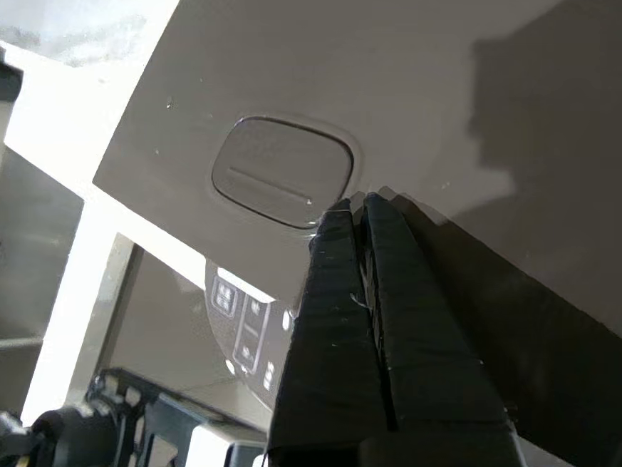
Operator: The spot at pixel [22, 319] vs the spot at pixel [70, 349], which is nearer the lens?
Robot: spot at pixel [70, 349]
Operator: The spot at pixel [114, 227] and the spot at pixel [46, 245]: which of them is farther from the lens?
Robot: spot at pixel [46, 245]
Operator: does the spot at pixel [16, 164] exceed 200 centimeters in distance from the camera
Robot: Nope
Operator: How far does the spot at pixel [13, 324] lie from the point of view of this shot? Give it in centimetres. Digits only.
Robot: 118.0
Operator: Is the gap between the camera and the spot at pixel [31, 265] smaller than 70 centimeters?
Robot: Nope
